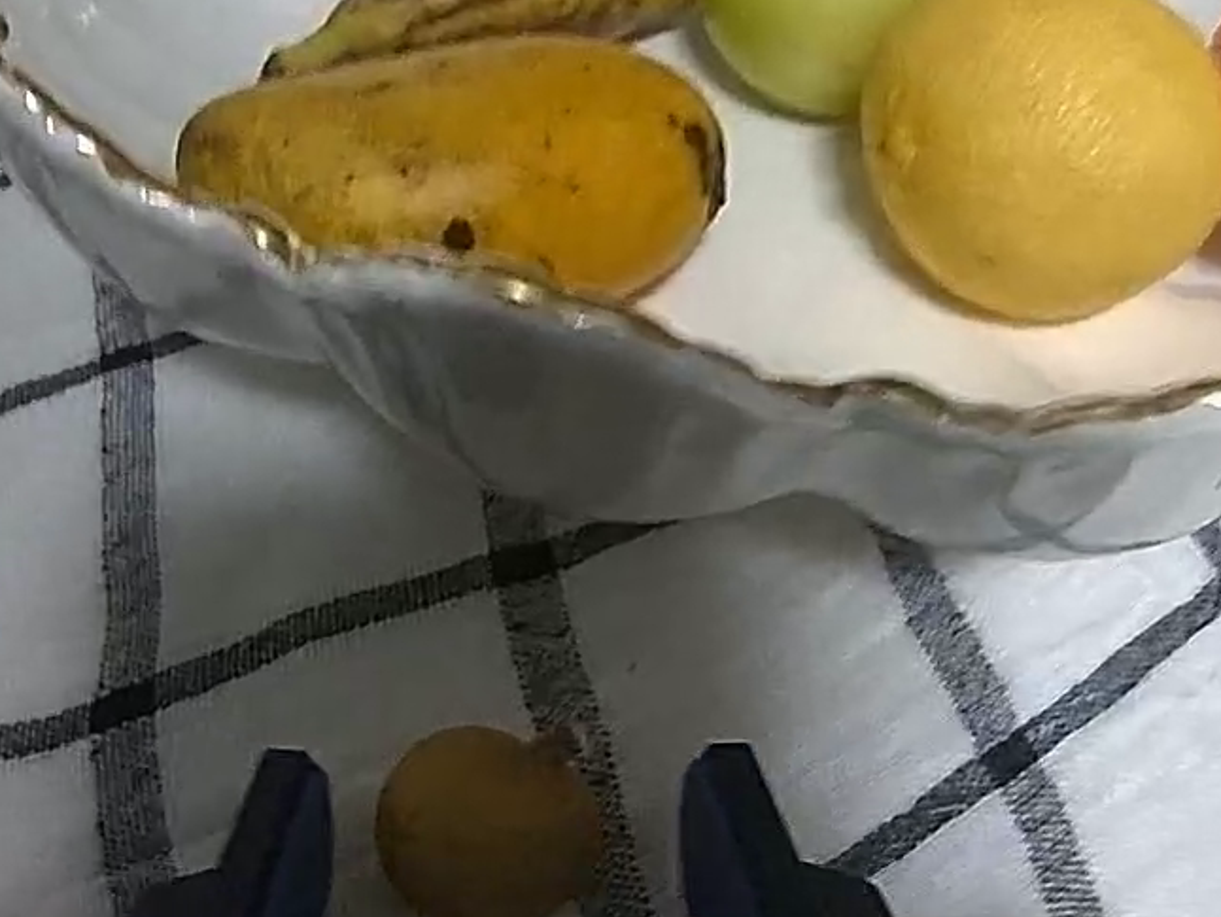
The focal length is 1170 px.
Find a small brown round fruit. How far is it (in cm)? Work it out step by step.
Location: (486, 832)
Edges: (386, 878), (583, 780)
Apparent span = sqrt((583 - 386)^2 + (878 - 780)^2) = 220 px
Physical span: about 2.3 cm
Distance = focal length * physical span / apparent span = 1170 * 2.3 / 220 = 12.2 cm
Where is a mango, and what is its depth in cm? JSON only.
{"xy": [458, 157], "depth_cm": 14.1}
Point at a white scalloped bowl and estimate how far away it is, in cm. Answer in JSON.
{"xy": [1051, 413], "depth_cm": 8.5}
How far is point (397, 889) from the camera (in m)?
0.126
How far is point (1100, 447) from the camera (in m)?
0.085
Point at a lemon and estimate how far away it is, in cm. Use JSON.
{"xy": [1044, 144], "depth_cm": 14.3}
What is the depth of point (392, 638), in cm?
14.8
